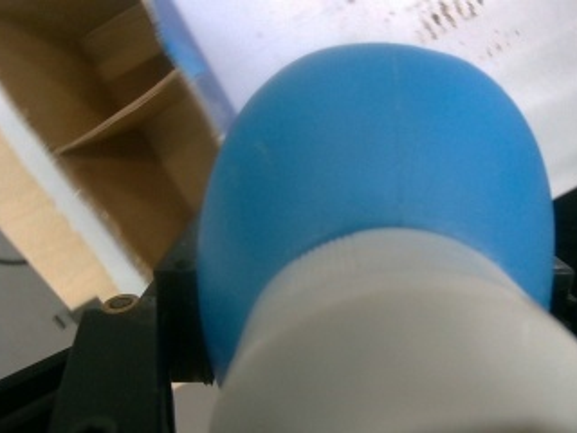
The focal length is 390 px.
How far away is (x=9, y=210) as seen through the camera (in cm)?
45.5

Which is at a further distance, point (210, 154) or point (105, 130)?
point (210, 154)

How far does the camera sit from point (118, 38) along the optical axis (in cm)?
37.4

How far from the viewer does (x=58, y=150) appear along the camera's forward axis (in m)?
0.247

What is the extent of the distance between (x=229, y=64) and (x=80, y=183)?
0.199 m

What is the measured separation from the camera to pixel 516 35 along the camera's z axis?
0.384m

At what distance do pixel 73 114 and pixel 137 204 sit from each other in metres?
0.081

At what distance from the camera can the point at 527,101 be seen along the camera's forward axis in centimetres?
40.4

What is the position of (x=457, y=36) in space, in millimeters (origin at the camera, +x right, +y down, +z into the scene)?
(170, -181, 385)

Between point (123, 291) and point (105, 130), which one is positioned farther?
point (123, 291)

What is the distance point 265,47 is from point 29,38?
195 mm

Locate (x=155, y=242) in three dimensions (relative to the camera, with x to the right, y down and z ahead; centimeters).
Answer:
(-10.5, 2.1, 31.5)

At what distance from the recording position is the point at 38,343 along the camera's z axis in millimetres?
1280

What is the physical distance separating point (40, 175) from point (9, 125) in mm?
57

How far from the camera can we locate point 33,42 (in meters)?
0.296

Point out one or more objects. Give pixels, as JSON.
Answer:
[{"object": "white cap", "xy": [410, 352]}]

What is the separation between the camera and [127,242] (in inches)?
10.85
